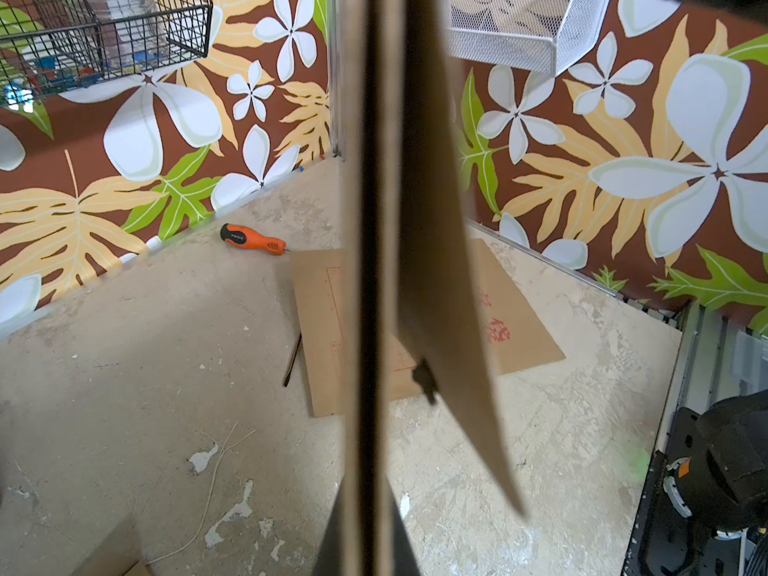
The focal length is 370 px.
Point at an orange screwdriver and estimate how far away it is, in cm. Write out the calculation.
Pixel: (241, 236)
Endpoints: (220, 231), (284, 247)
Apparent span = √((284 − 220)² + (247 − 231)²) = 66 px
True span ≈ 10.7 cm
Distance from the camera = focal length × true span / apparent span = 370 × 10.7 / 66 = 60.0 cm
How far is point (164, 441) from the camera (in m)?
0.405
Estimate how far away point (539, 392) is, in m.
0.464
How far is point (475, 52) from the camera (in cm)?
47.0
